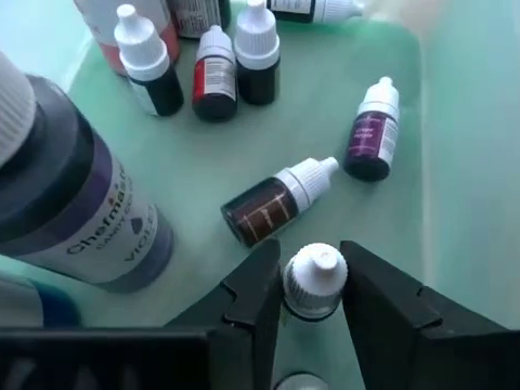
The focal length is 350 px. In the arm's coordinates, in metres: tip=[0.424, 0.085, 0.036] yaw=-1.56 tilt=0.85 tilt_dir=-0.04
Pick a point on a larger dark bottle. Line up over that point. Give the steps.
Larger dark bottle: at (53, 184)
Going straight down, the gripper lands at: (305, 285)
Offset right in the picture ~ -0.060 m
Offset up in the picture ~ 0.001 m
Picture right, in the arm's axes = (cos(yaw), sin(yaw)) = (cos(-1.56), sin(-1.56)) = (0.011, -1.000)
Picture up, in the arm's axes = (-sin(yaw), cos(yaw)) = (1.000, 0.011)
Move = offset right * picture right + offset up * picture up = -0.060 * (0.011, -1.000) + 0.001 * (1.000, 0.011) = (0.000, 0.060) m
Target = tip + move = (0.424, 0.085) + (0.000, 0.060) = (0.424, 0.145) m
Length of the move = sqrt(0.000**2 + 0.060**2) = 0.060 m
Lined up before moving (within 0.02 m)? 0.060 >= 0.02, so no
